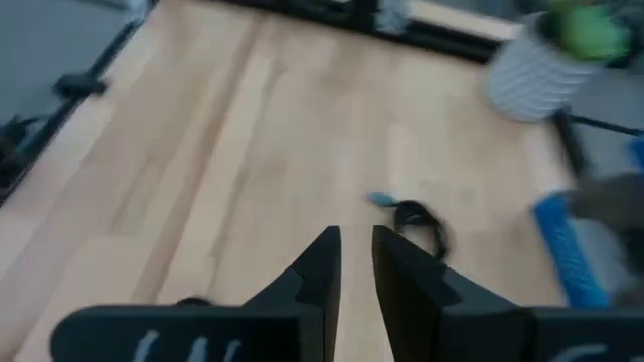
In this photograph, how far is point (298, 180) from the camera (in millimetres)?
415

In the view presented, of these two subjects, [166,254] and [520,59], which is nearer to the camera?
[166,254]

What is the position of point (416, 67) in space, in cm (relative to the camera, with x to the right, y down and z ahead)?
(17.0, -21.0, 58.8)

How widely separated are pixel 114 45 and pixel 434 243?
537 mm

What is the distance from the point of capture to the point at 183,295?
32.0 centimetres

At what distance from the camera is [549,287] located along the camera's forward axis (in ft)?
1.309

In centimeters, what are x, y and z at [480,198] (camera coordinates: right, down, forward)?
(22.1, 2.1, 45.3)

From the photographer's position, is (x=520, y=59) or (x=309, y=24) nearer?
(x=520, y=59)

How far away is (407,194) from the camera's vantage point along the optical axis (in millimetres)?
434

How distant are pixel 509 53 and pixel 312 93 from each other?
1.057ft

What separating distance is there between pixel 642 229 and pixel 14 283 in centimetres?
61.2

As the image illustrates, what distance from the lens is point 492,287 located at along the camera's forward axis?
0.385 m

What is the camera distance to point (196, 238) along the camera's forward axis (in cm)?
35.2

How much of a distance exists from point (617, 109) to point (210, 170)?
284.5 cm

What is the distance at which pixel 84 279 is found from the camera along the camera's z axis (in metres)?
0.311

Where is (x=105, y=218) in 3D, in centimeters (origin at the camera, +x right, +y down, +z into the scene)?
(-23.3, 3.8, 34.6)

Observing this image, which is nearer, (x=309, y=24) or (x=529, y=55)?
(x=529, y=55)

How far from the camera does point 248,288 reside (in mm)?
335

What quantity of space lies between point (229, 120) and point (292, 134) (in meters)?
0.087

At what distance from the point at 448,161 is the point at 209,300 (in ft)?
1.210

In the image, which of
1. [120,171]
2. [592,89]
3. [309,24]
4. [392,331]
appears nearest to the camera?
[392,331]

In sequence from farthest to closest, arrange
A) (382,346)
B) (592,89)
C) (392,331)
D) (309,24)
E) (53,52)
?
(592,89) → (309,24) → (53,52) → (382,346) → (392,331)

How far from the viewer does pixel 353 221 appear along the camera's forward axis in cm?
39.8
